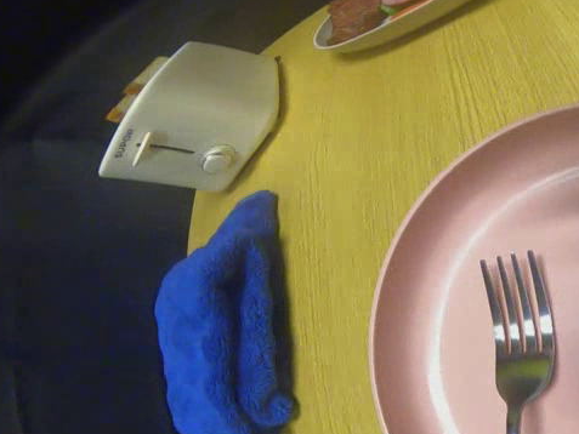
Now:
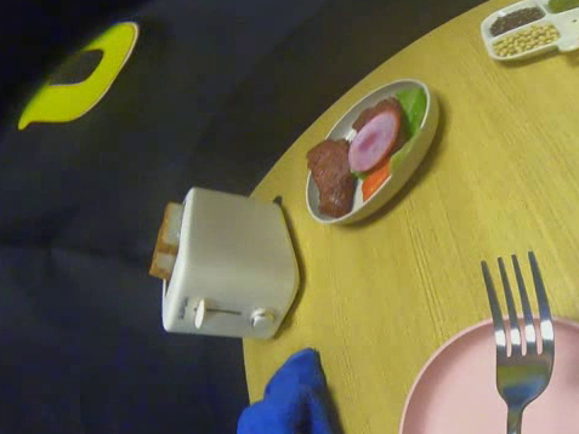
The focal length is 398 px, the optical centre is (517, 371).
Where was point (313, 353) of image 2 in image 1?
[270, 196]
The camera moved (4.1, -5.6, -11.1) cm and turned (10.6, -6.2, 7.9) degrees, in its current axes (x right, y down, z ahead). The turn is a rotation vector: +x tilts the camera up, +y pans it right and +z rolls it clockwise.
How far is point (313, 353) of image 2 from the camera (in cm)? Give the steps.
Match in image 1: (270, 196)
Lens distortion: too large to triangulate
Depth by eye ≈ 37.4 cm
